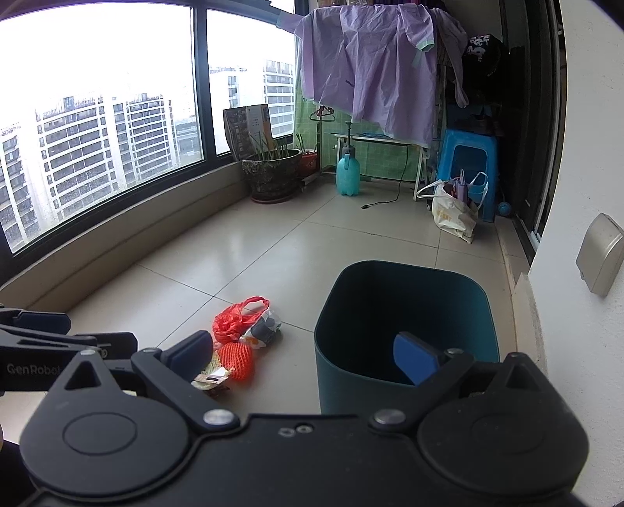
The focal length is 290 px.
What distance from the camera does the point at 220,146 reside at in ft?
4.509

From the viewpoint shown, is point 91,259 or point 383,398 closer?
point 383,398

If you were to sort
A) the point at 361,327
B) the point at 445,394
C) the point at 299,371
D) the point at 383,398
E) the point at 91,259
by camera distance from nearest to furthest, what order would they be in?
the point at 445,394 < the point at 383,398 < the point at 361,327 < the point at 299,371 < the point at 91,259

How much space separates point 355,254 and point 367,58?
924 millimetres

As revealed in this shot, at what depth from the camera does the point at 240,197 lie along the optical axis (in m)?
1.501

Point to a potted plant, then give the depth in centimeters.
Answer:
[273, 172], 136.2 centimeters

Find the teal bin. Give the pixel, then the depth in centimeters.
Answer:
(405, 312), 44.6 centimeters

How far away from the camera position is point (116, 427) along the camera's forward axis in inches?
1.73

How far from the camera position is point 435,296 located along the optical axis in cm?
41.6

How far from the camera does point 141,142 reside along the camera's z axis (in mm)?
969

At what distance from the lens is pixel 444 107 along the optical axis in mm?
1202

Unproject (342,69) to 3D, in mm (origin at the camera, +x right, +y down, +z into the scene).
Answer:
(156, -989, 1202)

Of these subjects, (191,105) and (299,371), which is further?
(191,105)

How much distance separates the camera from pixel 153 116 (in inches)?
38.39

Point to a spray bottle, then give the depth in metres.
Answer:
(347, 174), 1.437 metres

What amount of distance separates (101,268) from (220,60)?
114.9 cm

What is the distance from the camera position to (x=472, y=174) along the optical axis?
3.796 feet

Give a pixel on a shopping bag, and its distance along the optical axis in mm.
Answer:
[454,213], 1054 mm

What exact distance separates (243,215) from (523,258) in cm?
121.6

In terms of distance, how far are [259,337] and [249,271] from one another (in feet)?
1.092

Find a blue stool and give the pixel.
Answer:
[490, 170]

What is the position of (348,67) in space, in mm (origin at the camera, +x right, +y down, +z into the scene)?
(188, -994, 1188)
